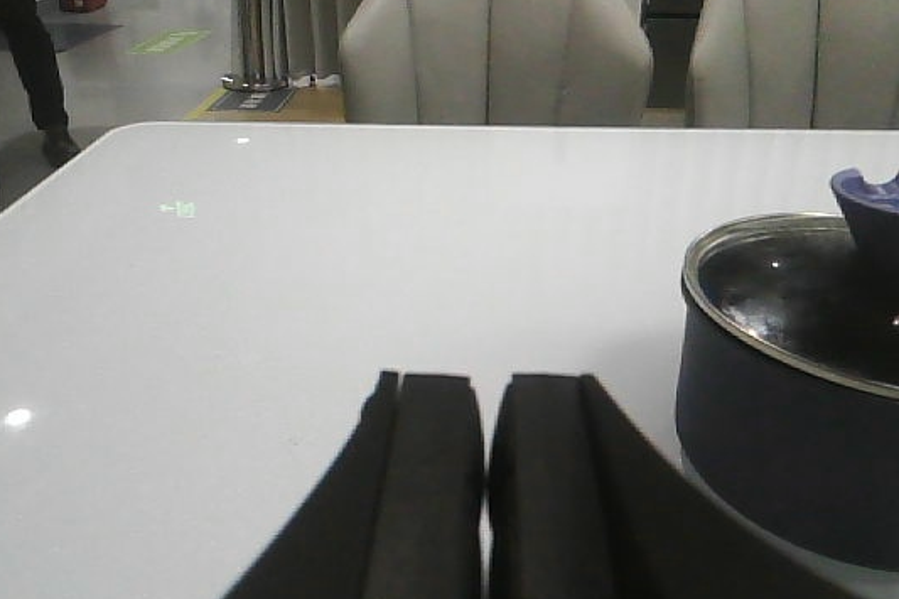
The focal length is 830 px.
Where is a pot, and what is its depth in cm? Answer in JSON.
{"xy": [855, 380], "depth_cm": 30.4}
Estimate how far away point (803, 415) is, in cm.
32.2
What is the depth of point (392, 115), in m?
1.250
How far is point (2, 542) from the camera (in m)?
0.339
